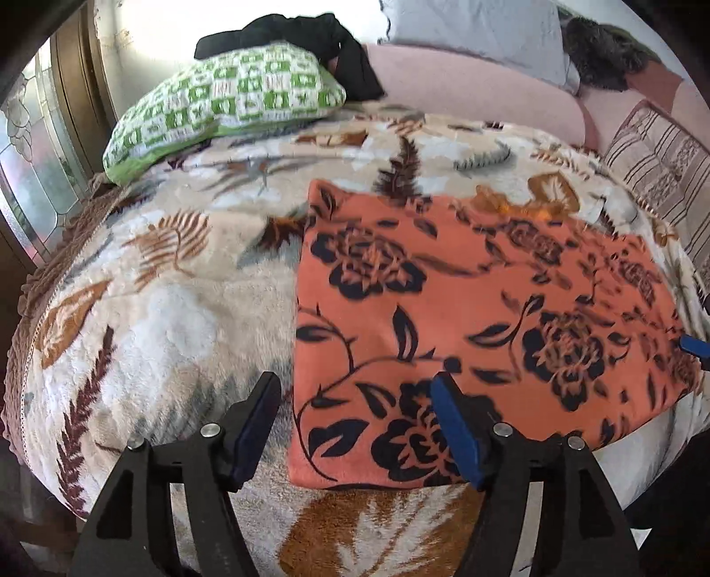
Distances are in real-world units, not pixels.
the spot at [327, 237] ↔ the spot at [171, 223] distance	24.2 cm.
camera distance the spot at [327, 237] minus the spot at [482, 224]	-3.8 cm.
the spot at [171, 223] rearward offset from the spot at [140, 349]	11.3 cm.
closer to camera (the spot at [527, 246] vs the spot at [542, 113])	The spot at [527, 246].
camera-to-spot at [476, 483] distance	6.0 cm.
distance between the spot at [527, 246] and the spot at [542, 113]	60.6 cm.
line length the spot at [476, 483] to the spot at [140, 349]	24.2 cm.
